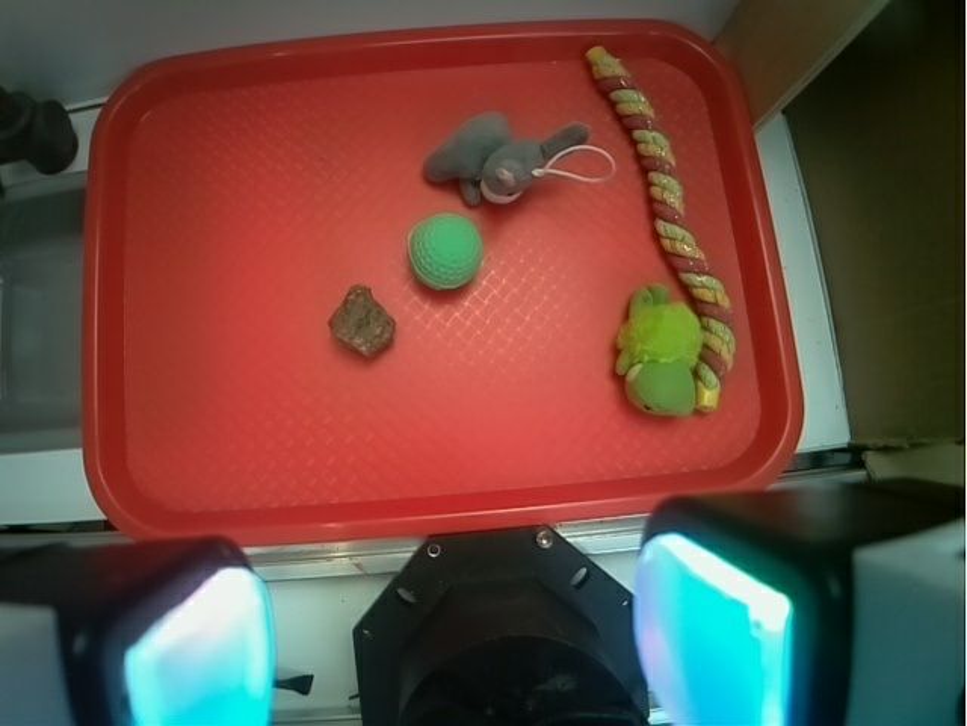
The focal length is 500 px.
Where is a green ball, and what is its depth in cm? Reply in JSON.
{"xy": [446, 250], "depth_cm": 26.3}
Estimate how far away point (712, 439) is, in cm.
29.4
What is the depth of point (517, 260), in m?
0.30
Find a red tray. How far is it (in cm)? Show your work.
Pixel: (257, 454)
Opposite edges: (84, 309), (776, 256)
Span in pixels = √((776 − 84)² + (309 − 256)²) = 694 px
Real span ≈ 41.5 cm
Depth = focal length × real span / span in pixels = 500 × 41.5 / 694 = 29.9 cm
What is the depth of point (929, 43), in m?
0.20
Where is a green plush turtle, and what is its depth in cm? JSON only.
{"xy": [659, 348], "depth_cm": 26.5}
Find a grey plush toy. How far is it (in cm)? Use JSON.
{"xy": [493, 159], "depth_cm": 26.8}
